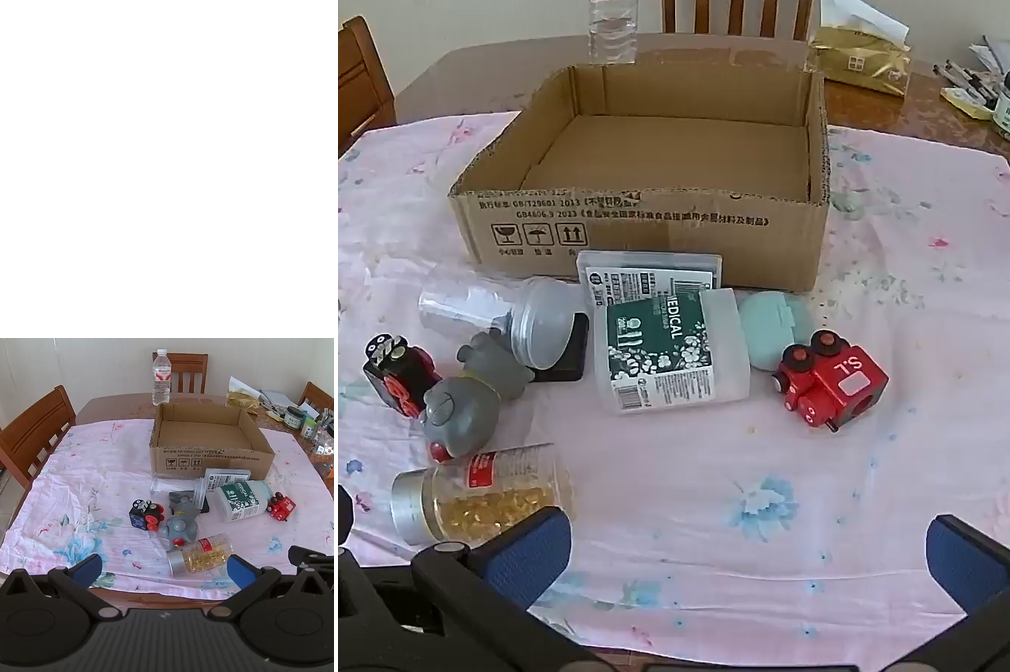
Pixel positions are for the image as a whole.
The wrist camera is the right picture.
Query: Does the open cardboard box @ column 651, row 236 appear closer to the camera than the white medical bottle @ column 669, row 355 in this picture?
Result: No
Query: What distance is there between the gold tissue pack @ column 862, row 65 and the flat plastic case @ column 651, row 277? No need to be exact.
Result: Estimated: 19 in.
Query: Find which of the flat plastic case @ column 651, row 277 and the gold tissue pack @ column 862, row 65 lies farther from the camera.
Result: The gold tissue pack, I'd say.
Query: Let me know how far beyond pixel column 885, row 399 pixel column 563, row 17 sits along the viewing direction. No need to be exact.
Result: About 40 in.
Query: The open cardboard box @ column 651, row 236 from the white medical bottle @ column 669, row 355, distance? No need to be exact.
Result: Close to 4 in.
